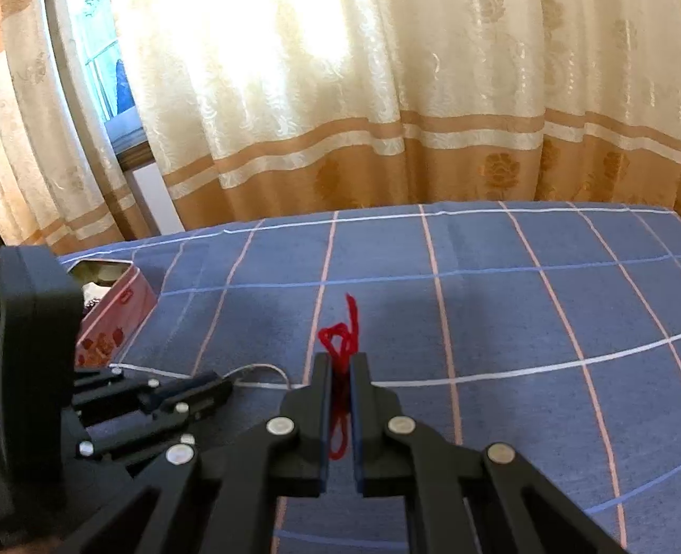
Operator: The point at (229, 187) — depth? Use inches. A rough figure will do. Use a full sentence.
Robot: As far as I can tell, the point at (229, 187) is 25 inches from the camera.
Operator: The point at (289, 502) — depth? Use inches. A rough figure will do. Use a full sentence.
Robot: As far as I can tell, the point at (289, 502) is 5 inches from the camera.
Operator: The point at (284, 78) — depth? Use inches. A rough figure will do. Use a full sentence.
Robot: As far as I can tell, the point at (284, 78) is 20 inches from the camera.
